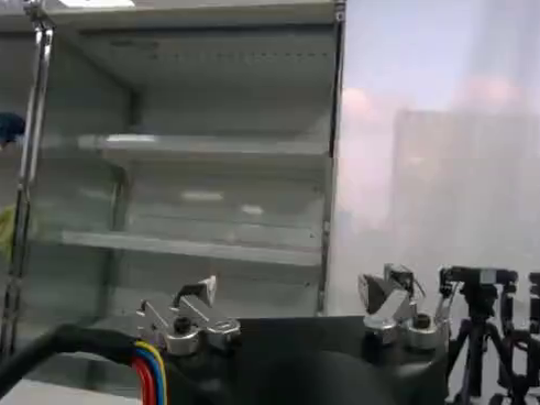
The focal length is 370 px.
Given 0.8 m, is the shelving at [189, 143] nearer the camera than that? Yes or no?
no
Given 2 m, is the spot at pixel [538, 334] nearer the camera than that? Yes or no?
yes
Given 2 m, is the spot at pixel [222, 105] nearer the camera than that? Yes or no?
yes
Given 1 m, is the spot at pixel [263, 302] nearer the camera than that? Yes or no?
no
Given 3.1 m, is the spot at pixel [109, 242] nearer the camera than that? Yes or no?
yes
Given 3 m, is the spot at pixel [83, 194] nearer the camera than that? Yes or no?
yes
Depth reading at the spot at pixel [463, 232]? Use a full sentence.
The depth at the spot at pixel [463, 232] is 1.58 m.
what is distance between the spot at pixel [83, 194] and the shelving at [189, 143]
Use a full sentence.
The segment joining the spot at pixel [83, 194] and the shelving at [189, 143] has a length of 0.49 m.
